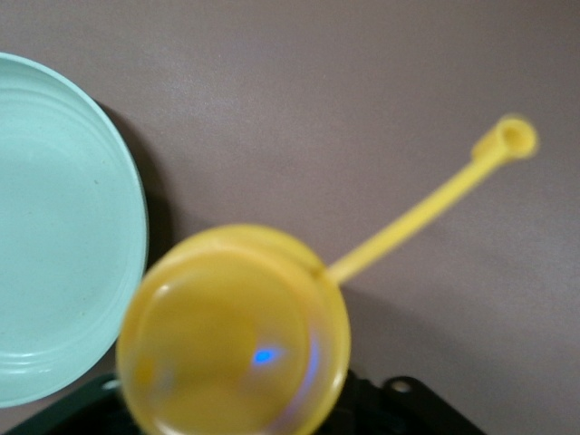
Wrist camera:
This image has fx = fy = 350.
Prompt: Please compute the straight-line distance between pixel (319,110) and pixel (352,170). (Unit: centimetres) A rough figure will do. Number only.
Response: 4

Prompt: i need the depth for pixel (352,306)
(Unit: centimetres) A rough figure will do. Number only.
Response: 20

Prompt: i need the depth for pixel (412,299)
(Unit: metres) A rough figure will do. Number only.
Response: 0.20

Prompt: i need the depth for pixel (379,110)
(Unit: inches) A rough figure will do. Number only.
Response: 8

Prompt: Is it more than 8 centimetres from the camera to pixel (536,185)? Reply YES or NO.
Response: YES

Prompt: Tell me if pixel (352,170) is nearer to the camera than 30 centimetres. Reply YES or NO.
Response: YES

